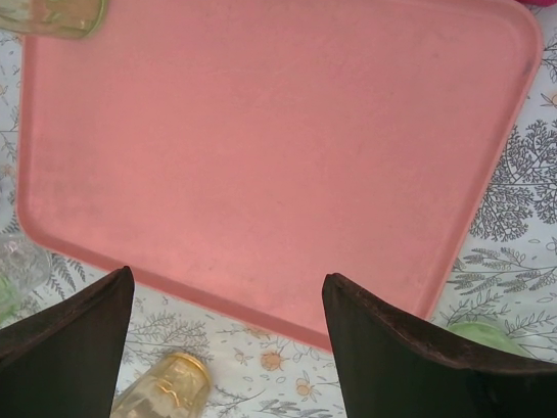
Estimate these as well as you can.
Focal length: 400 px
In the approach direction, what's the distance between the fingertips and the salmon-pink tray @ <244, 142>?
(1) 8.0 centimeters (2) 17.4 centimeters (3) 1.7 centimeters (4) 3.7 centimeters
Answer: 2
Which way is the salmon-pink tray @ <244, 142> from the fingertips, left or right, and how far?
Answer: right: 1.1 centimeters
